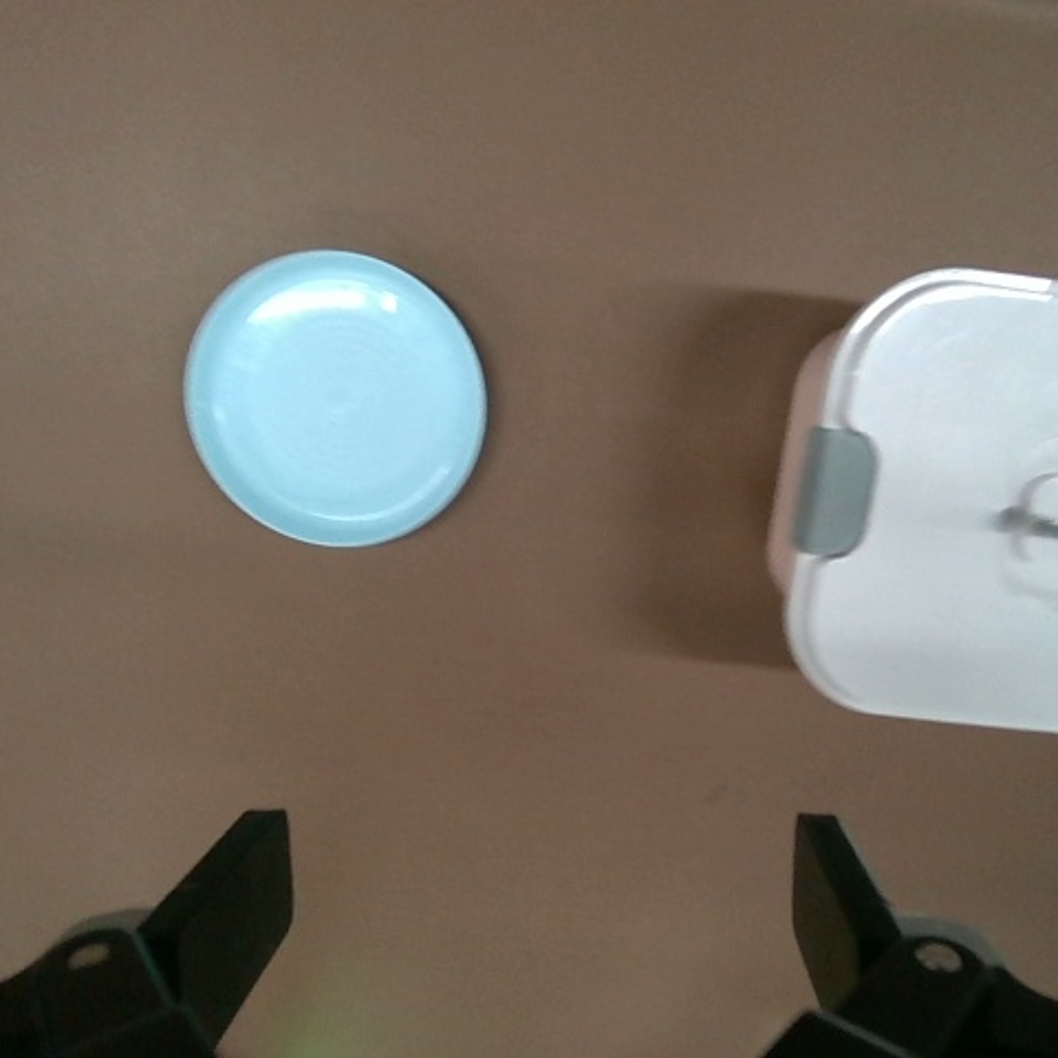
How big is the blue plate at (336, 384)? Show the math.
Physical span ≈ 18.8 cm
Edge pixels: (186, 398), (486, 398)
Span in pixels = 486 - 186 = 300 px
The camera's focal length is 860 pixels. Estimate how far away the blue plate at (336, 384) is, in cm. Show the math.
Depth = focal length · physical span / span in pixels = 860 · 18.8 / 300 = 53.9 cm
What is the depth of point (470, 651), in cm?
60.2
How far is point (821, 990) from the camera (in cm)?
13.1
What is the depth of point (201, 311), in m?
0.542
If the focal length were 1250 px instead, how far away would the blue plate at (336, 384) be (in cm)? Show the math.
Depth = focal length · physical span / span in pixels = 1250 · 18.8 / 300 = 78.3 cm
